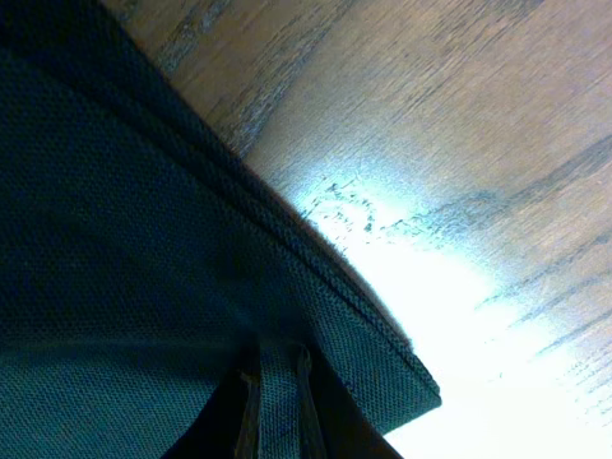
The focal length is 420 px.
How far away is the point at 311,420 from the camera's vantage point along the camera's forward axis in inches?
2.59

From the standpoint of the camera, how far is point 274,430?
0.103 metres

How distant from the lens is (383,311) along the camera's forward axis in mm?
99

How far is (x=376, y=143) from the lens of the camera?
7.9cm

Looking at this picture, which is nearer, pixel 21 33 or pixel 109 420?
pixel 21 33

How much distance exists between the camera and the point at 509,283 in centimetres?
10.4

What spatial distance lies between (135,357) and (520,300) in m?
0.094

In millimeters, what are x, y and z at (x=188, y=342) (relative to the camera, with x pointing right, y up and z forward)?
(-26, -25, 90)

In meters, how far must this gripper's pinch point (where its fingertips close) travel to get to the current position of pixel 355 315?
0.023

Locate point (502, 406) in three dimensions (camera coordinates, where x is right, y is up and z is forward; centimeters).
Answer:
(5.8, -5.3, 12.7)

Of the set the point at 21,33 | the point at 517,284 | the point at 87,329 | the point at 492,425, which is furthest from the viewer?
the point at 492,425

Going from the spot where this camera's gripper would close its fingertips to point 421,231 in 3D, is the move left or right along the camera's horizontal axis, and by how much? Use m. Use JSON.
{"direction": "right", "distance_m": 0.032}

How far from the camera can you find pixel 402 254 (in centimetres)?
9.3

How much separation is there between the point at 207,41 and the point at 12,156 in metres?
0.037

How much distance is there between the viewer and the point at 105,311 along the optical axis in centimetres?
8.0

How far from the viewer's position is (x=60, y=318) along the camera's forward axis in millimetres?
78

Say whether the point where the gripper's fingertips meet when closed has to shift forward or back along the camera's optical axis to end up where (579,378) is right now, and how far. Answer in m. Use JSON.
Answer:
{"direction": "forward", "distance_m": 0.034}

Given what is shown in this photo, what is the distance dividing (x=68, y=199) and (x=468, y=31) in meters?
0.076

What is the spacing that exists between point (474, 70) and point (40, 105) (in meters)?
0.074

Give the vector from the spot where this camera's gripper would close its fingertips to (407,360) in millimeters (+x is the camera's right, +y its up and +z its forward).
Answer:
(32, 2, 10)

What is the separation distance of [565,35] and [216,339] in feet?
0.298

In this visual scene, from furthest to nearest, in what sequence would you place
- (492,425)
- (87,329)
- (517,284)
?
(492,425) → (517,284) → (87,329)

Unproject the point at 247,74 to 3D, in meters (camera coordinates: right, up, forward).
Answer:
(-0.010, 0.026, 0.068)

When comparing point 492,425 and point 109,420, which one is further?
point 492,425

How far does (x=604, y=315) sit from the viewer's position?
11.7 cm

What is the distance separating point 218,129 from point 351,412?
0.169 ft
